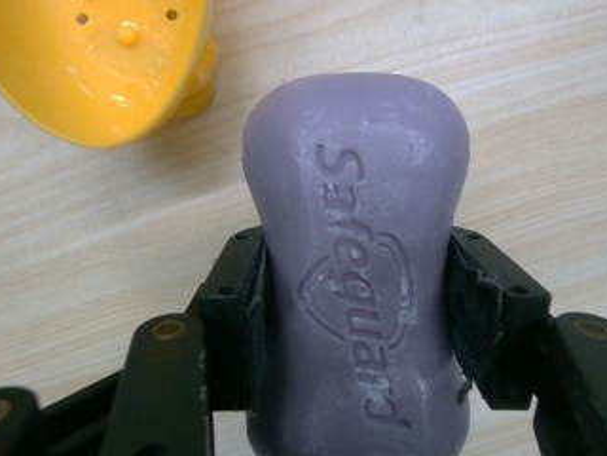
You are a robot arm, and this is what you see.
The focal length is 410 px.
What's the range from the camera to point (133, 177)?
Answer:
17.6 centimeters
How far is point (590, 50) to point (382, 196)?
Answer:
17.1 centimeters
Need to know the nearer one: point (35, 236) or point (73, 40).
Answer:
point (73, 40)
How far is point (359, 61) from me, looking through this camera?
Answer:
17.7 centimeters
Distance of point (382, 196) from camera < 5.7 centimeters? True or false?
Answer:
false
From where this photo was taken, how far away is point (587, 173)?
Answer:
18.1 centimeters
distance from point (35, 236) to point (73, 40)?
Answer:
8.1 centimeters
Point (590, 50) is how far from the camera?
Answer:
17.9 centimeters
